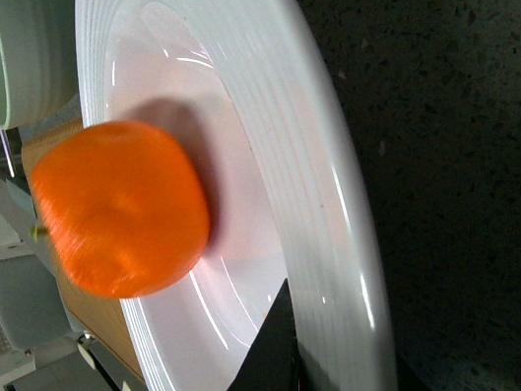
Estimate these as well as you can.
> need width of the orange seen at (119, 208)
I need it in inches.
2.1 inches
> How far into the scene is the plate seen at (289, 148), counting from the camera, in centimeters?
6.3 centimeters
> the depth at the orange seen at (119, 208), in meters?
0.130 meters
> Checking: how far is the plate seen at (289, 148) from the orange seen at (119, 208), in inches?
3.4 inches
